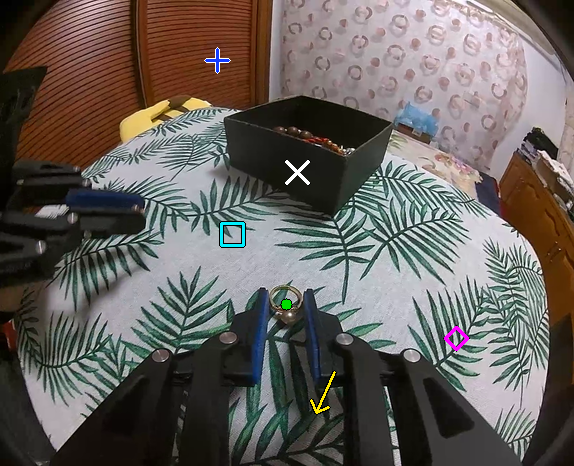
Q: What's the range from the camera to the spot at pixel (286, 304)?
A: 13 centimetres
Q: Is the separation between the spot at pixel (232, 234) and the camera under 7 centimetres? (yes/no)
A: No
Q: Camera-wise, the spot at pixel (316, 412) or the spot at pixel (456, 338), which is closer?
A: The spot at pixel (316, 412)
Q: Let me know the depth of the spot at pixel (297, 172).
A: 17 centimetres
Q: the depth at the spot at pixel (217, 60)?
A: 79 centimetres
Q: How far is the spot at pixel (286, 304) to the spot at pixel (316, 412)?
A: 7 centimetres
